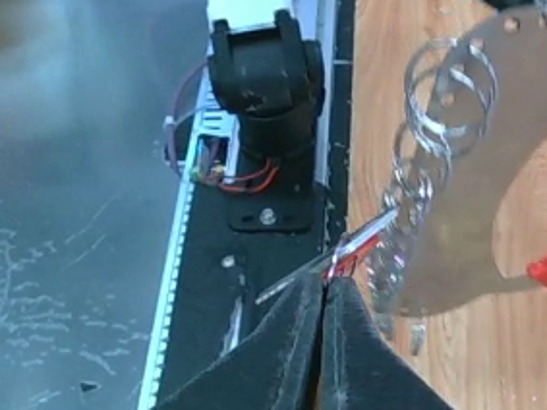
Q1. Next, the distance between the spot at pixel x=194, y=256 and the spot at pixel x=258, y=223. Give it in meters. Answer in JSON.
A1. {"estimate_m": 0.059}

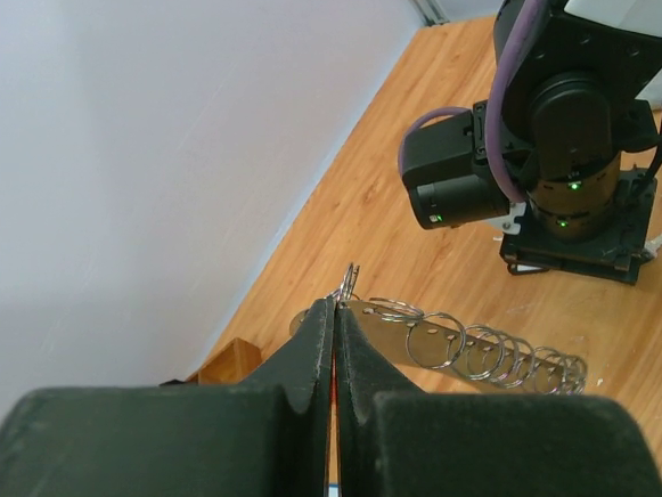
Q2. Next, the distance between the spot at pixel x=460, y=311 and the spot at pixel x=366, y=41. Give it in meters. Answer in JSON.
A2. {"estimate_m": 0.576}

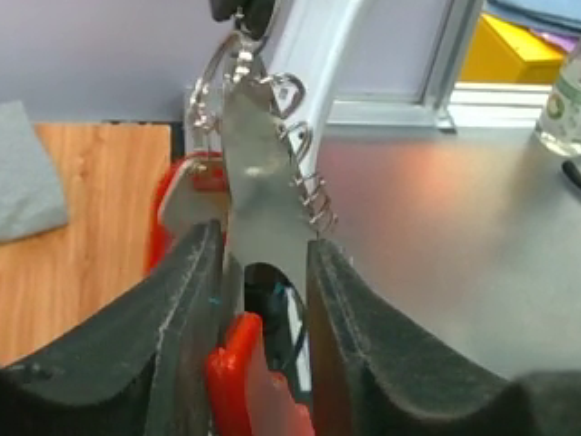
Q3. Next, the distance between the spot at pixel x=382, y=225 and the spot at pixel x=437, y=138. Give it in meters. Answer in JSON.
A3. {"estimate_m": 0.167}

